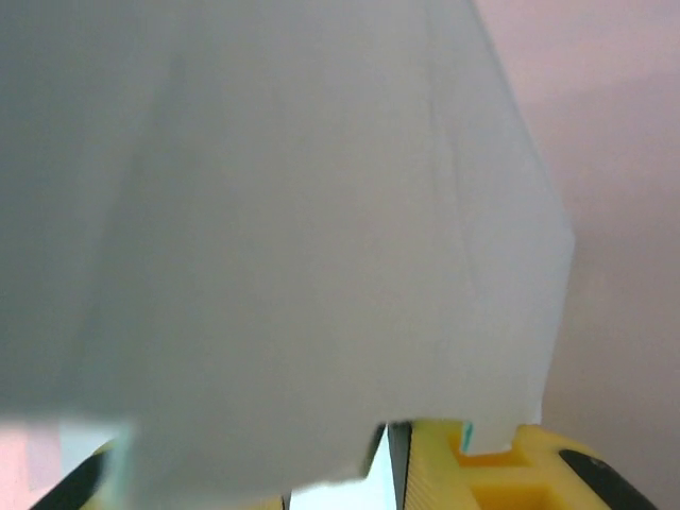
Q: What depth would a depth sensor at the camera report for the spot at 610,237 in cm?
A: 8.3 cm
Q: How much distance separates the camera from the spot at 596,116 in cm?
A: 8.4 cm
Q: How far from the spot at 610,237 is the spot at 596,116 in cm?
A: 2.5 cm
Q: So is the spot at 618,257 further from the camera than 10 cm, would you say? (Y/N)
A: N
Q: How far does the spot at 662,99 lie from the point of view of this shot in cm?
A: 7.8 cm
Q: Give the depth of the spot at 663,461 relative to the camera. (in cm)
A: 7.9 cm
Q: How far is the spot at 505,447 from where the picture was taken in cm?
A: 6.7 cm
